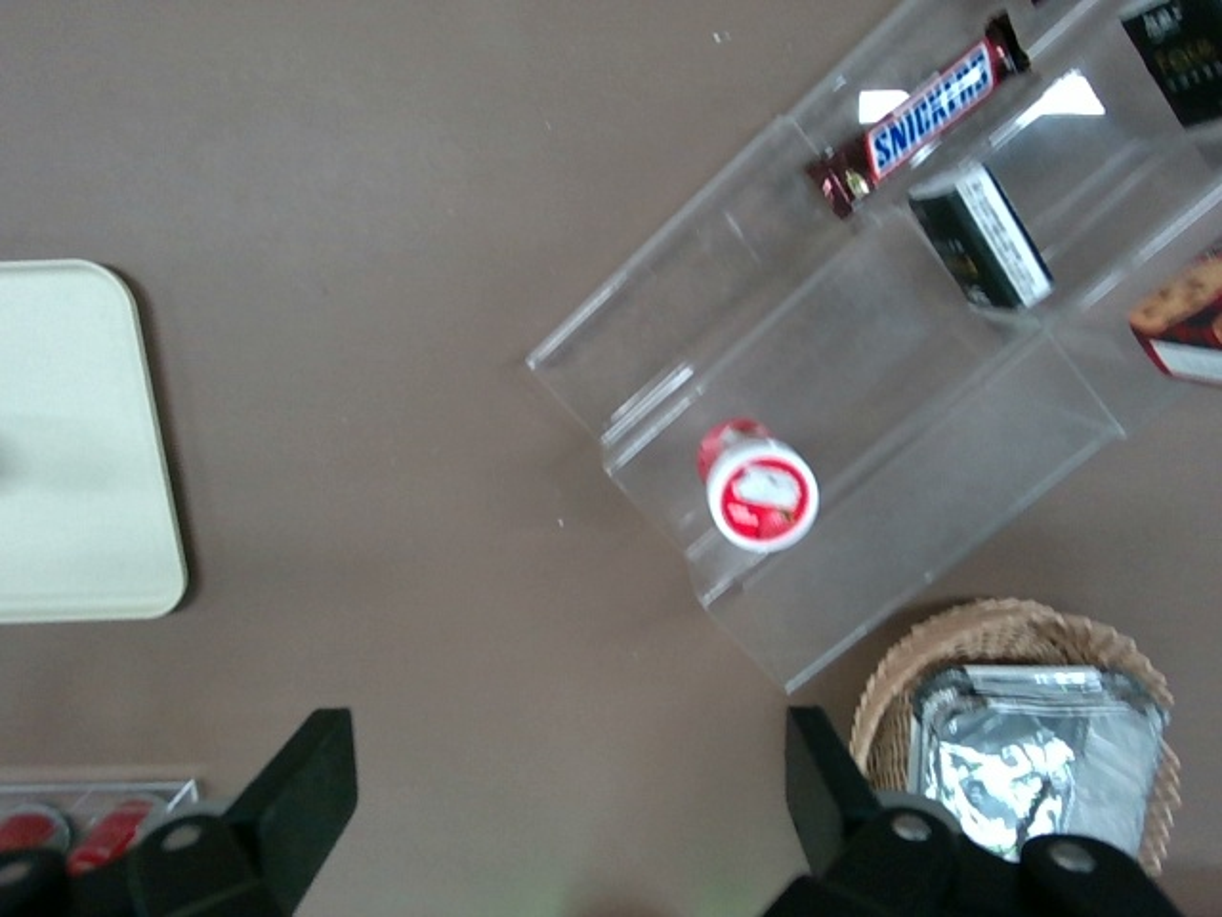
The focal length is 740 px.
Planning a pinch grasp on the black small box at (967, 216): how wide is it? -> 1.7 in.
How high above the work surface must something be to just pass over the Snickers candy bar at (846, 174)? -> 2.1 in.
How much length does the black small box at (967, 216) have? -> 3.0 in.
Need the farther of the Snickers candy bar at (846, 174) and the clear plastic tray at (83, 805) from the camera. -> The clear plastic tray.
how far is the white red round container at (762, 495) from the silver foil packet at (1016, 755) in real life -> 13.5 in.
